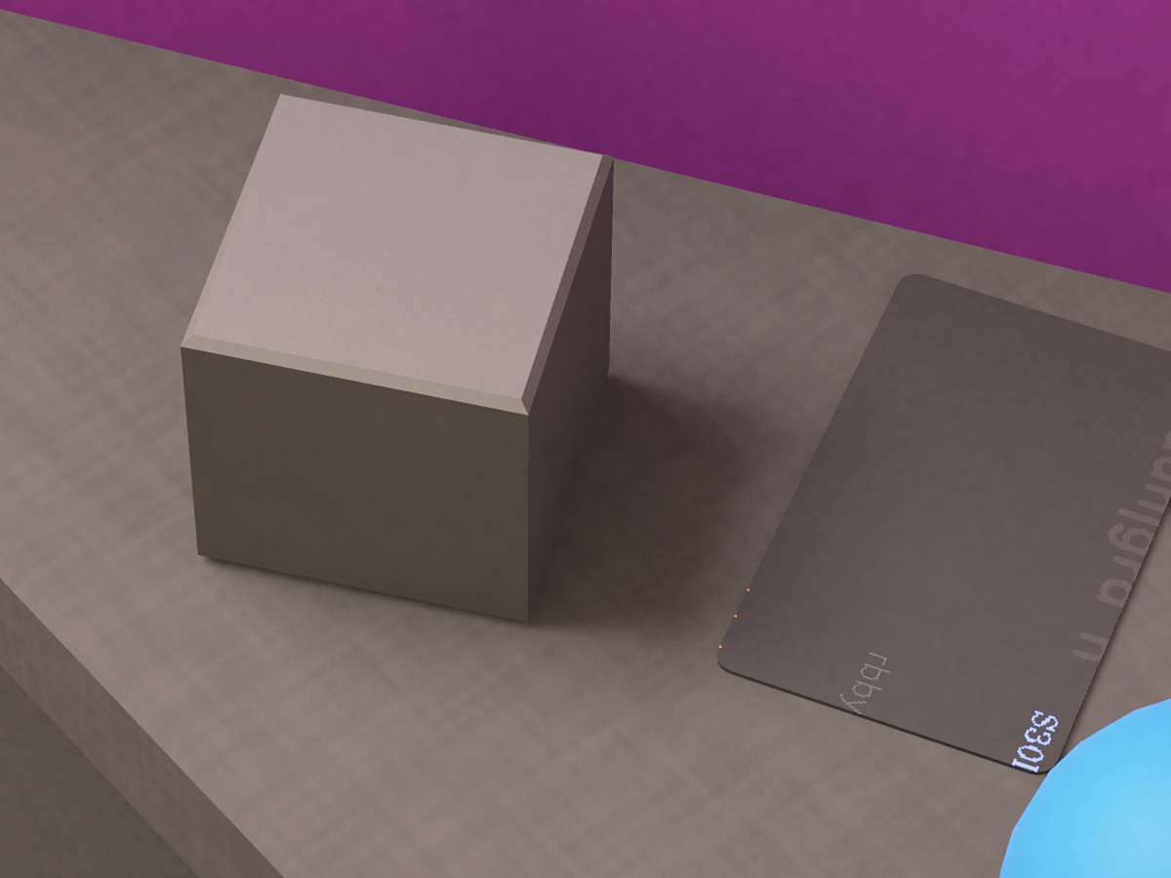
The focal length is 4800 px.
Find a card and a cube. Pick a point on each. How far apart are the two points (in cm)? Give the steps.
Card: pixel (966, 527), depth ≈ 74.1 cm
Cube: pixel (400, 355), depth ≈ 69.4 cm
Difference across the image ≈ 8.9 cm
Depth difference = 74.1 - 69.4 = 4.7 cm
Total distance = √(difference across the image² + depth difference²) = √(8.9² + 4.7²) = 10.1 cm
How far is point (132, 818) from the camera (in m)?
1.778
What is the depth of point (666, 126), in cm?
78.0
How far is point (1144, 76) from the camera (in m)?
0.738
